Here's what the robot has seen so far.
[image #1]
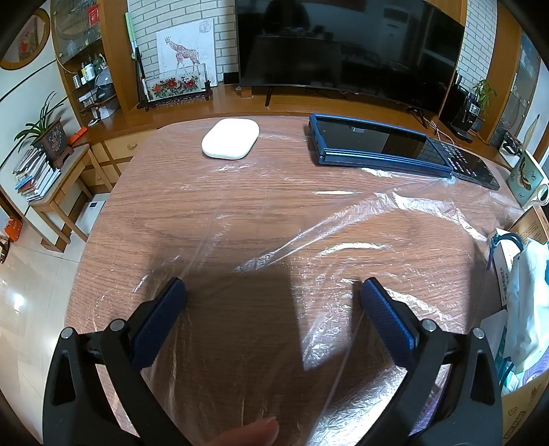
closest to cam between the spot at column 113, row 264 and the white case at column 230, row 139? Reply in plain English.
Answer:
Depth-wise, of the spot at column 113, row 264 and the white case at column 230, row 139, the nearer is the spot at column 113, row 264.
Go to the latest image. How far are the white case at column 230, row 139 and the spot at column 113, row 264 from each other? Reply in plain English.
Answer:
The vector from the white case at column 230, row 139 to the spot at column 113, row 264 has a length of 140 mm.
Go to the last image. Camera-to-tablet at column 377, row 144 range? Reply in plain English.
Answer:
Measured from the camera, the tablet at column 377, row 144 is 170 mm away.
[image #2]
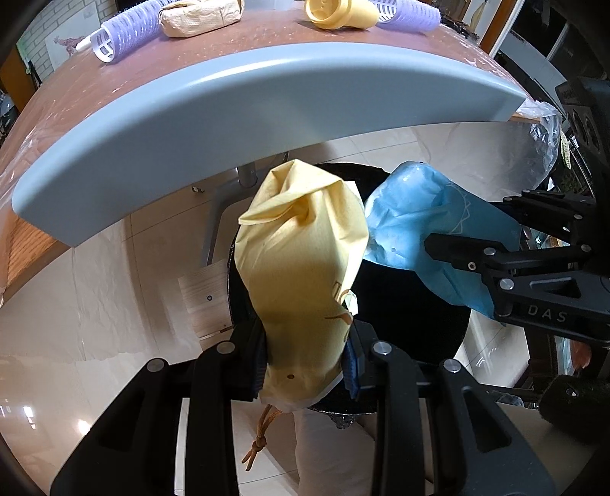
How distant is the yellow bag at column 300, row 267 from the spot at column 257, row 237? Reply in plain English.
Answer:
The yellow bag at column 300, row 267 lies at a distance from the spot at column 257, row 237 of about 18 mm.
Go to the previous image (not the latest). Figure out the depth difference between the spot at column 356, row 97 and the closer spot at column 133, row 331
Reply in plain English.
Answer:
Subtracting the depth of the spot at column 133, row 331 from that of the spot at column 356, row 97 gives 967 mm.
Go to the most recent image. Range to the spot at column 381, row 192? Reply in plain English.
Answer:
The estimated depth of the spot at column 381, row 192 from the camera is 155 mm.
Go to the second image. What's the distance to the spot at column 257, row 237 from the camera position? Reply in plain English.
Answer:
The spot at column 257, row 237 is at a depth of 77 mm.
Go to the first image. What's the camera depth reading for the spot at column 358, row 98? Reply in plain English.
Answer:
The estimated depth of the spot at column 358, row 98 from the camera is 1019 mm.
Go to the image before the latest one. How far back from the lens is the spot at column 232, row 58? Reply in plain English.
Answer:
Seen from the camera, the spot at column 232, row 58 lies at a depth of 1038 mm.
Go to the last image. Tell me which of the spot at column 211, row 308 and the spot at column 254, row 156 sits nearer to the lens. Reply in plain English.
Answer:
Between the spot at column 211, row 308 and the spot at column 254, row 156, the one that comes first in depth is the spot at column 254, row 156.
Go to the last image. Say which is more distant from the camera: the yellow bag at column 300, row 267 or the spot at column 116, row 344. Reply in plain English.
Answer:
Given the yellow bag at column 300, row 267 and the spot at column 116, row 344, the farther one from the lens is the spot at column 116, row 344.
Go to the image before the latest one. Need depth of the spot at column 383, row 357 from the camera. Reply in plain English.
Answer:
The camera is separated from the spot at column 383, row 357 by 88 mm.
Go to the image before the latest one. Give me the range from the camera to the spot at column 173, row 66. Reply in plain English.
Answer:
The estimated depth of the spot at column 173, row 66 from the camera is 983 mm.
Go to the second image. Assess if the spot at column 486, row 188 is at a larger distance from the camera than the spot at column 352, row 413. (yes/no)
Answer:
yes
